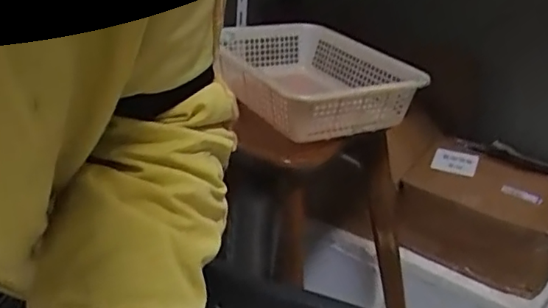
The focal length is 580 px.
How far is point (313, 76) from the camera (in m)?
0.864
